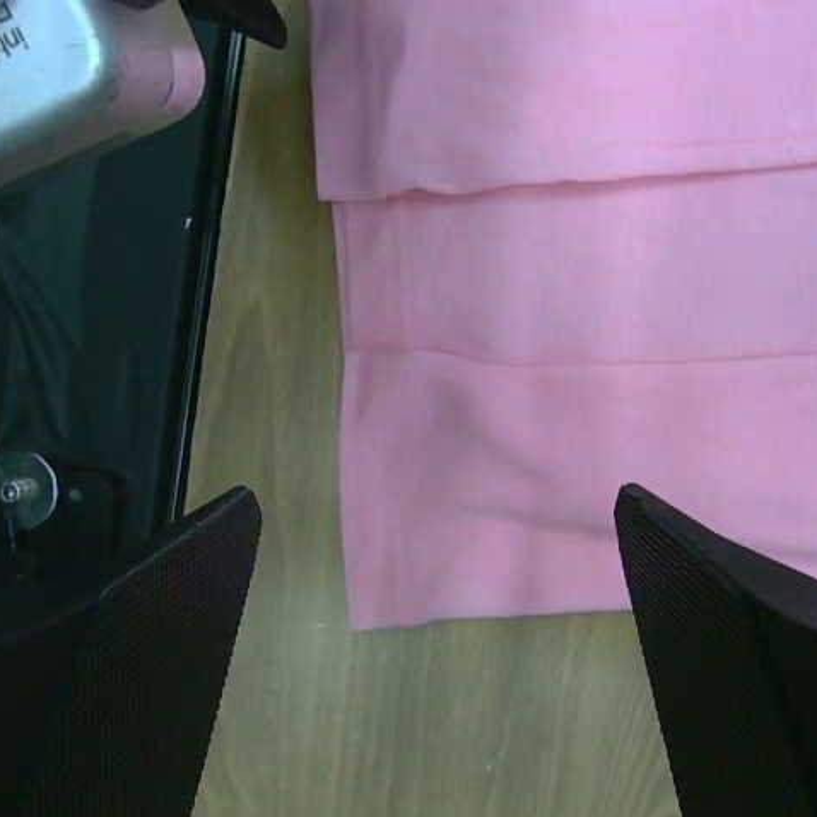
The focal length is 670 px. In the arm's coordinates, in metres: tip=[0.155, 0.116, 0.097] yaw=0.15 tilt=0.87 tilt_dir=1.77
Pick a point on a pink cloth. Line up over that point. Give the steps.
Pink cloth: pixel (759, 340)
Spot straight below the gripper: (456, 469)
Offset right in the picture: about 0.105 m
Offset up in the picture: about 0.044 m
Picture right, in the arm's axes = (cos(yaw), sin(yaw)) = (cos(0.15), sin(0.15)) = (0.989, 0.149)
Picture up, in the arm's axes = (-sin(yaw), cos(yaw)) = (-0.149, 0.989)
Move = offset right * picture right + offset up * picture up = 0.105 * (0.989, 0.149) + 0.044 * (-0.149, 0.989) = (0.097, 0.059) m
Goal = tip + move = (0.155, 0.116) + (0.097, 0.059) = (0.252, 0.175) m
Distance to move = sqrt(0.097^2 + 0.059^2) = 0.114 m
Lined up to begin with (within 0.02 m)? 0.114 >= 0.02, so no
